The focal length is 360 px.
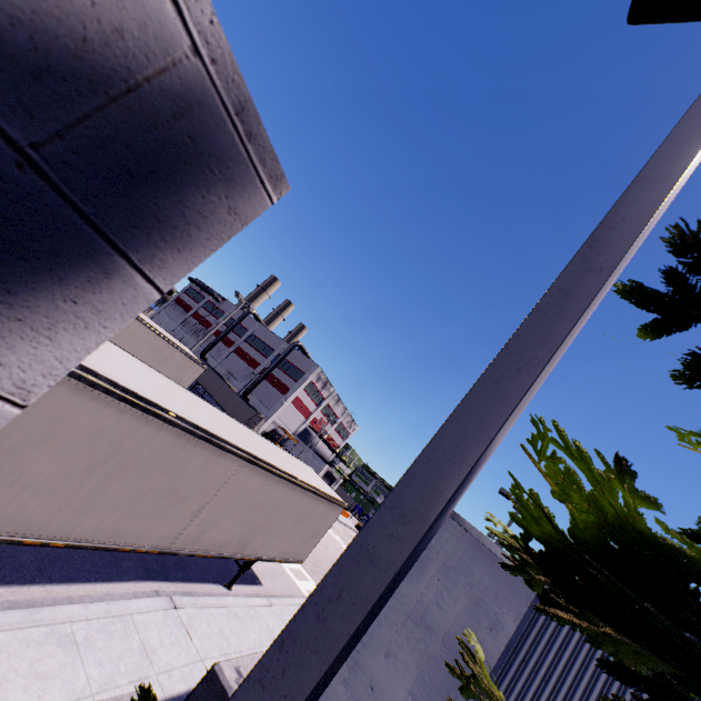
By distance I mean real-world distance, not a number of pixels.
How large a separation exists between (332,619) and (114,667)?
7591mm

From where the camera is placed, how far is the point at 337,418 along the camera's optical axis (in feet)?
220

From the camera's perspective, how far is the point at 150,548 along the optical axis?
25.0 ft

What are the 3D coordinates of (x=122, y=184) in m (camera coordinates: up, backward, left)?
(0.19, -0.40, 0.26)

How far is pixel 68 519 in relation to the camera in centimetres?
592

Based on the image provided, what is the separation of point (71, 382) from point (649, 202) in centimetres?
640

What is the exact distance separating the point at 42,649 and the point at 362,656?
5.55m

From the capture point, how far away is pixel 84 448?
5.57 meters

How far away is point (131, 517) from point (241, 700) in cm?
735

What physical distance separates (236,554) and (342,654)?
10922 millimetres

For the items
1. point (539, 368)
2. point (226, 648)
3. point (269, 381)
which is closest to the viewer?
point (539, 368)

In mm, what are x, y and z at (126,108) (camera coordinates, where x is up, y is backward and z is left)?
(253, -372, 234)

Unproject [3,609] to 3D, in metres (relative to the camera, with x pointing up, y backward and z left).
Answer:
(-4.12, -5.61, 5.52)

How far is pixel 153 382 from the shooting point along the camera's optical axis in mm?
7449

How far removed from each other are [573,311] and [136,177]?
1.59 metres

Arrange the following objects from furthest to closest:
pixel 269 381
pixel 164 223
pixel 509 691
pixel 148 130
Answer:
pixel 269 381 > pixel 509 691 > pixel 164 223 > pixel 148 130

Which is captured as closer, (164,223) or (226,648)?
(164,223)

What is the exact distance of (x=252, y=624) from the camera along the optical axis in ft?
32.8

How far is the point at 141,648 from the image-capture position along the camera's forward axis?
6.54 m

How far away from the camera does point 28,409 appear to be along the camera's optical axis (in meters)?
4.76

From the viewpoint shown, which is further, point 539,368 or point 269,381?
point 269,381

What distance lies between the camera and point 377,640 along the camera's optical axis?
3126 mm

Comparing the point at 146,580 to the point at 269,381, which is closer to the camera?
the point at 146,580
